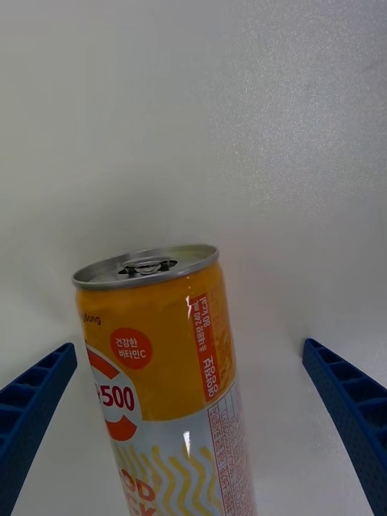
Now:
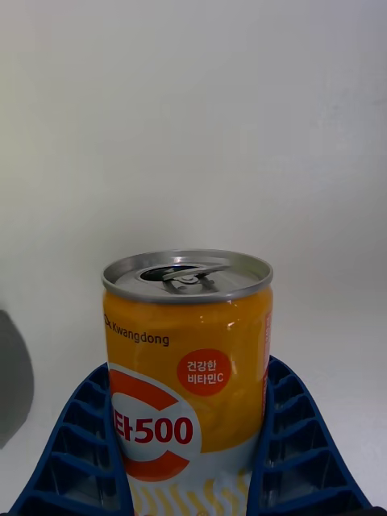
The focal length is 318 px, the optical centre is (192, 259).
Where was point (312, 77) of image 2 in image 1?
[272, 51]
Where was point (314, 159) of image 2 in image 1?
[297, 174]
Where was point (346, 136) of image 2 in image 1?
[340, 132]
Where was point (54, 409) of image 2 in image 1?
out of view
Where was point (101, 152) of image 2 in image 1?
out of view
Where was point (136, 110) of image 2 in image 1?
[27, 147]
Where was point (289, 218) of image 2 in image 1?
[278, 264]
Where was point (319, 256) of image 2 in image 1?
[331, 311]
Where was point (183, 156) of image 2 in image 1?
[108, 202]
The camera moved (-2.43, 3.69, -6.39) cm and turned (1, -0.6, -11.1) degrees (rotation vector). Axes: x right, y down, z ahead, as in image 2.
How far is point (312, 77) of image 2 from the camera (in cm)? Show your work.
Match in image 1: (272, 51)
Lens distortion: small
Corrected for the turn = (272, 51) rotated by (-1, 0.6, 11.1) degrees = (312, 78)
Disparity in y = 78 − 77 = 1 px, too small to triangulate
Depth ≈ 18.0 cm
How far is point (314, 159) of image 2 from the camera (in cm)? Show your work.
Match in image 1: (297, 174)
Lens distortion: small
Corrected for the turn = (297, 174) rotated by (-1, 0.6, 11.1) degrees = (314, 202)
Disparity in y = 202 − 159 = 43 px
Pixels from centre = 202 − 259 = -57 px
Depth = (focal length × move down − pixels from centre × move ahead) / disparity = (318 × 3.69 − (-57) × (-6.39)) / 43 = (1173.42 − 364.23) / 43 = 809.19 / 43 = 18.8 cm
